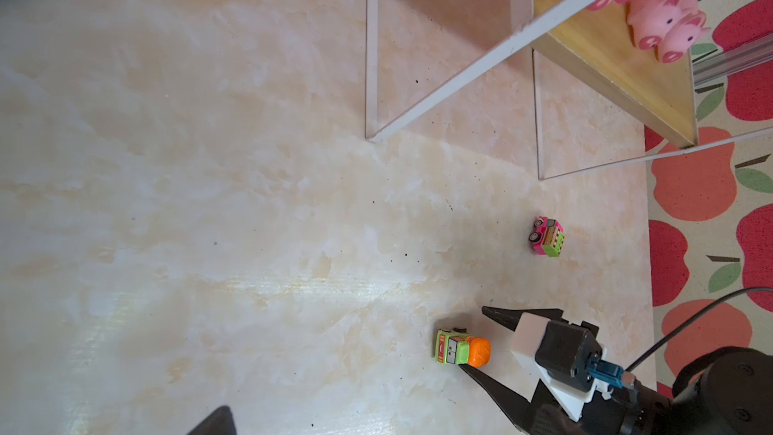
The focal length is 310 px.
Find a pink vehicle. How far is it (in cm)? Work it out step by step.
Pixel: (548, 235)
Edge pixels: (541, 255), (551, 219)
Size in pixels = √((551 - 541)² + (255 - 219)²) = 37 px
Actual size ≈ 4.8 cm
Distance from the camera = focal length · actual size / size in pixels = 310 · 4.8 / 37 = 40.2 cm
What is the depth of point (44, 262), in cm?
16.7
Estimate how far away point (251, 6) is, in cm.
23.8
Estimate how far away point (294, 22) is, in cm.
25.7
